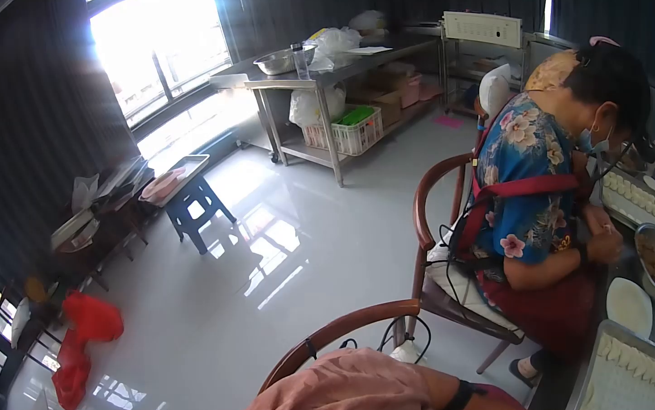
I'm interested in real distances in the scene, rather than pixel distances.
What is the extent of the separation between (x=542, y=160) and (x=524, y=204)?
3.57 inches

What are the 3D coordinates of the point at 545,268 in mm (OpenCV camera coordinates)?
(443, 120, 430)

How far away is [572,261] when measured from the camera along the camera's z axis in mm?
427

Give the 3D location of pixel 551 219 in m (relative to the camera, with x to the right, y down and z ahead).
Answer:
(0.406, 0.018, 0.388)

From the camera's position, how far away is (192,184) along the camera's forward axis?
62.15 inches

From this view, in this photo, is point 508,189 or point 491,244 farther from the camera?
point 491,244

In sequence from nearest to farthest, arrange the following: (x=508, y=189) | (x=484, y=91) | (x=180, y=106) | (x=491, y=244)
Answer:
(x=508, y=189), (x=491, y=244), (x=484, y=91), (x=180, y=106)

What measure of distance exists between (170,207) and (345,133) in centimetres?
125.8

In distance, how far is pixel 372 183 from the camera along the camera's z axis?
2.027 meters

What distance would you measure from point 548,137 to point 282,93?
1.757 meters

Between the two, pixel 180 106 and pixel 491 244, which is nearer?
pixel 491 244

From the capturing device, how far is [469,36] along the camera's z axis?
1.743m

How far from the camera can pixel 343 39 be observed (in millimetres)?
1885

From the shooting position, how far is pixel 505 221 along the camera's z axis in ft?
1.529

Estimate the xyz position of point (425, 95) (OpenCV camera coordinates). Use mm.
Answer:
(921, -1076, 2434)

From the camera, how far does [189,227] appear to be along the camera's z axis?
5.474ft

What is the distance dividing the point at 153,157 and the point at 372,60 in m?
2.938

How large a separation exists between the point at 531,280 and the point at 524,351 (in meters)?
0.801

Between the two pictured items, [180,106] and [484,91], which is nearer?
[484,91]

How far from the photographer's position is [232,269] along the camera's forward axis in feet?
6.002

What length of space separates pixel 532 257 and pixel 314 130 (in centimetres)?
166.2

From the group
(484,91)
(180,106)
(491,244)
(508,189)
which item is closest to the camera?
(508,189)

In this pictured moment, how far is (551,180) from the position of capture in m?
0.355
